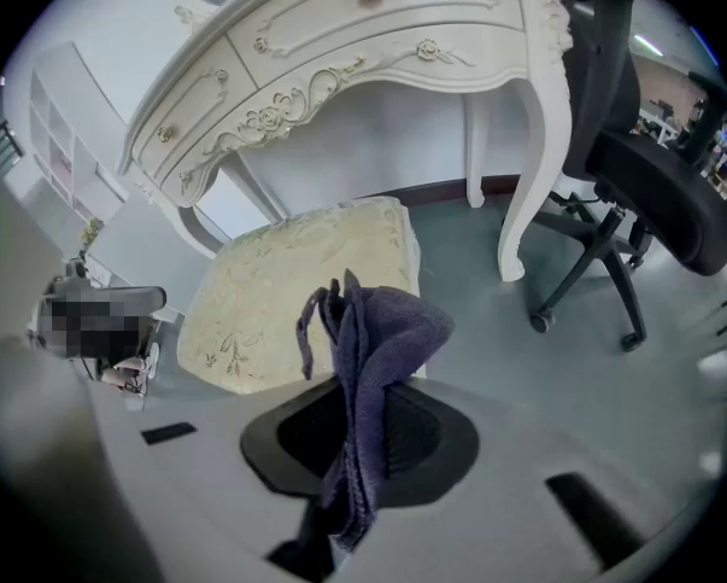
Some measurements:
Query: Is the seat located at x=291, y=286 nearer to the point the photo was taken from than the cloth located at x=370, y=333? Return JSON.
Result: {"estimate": false}
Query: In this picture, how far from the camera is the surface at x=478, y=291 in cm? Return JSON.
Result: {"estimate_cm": 53.7}
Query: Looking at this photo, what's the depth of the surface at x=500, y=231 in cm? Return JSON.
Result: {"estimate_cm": 59.2}
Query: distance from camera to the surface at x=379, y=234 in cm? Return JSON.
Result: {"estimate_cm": 18.2}
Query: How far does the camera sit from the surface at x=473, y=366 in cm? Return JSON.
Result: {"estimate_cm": 44.7}
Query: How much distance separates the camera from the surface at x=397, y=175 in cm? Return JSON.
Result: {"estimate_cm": 69.2}
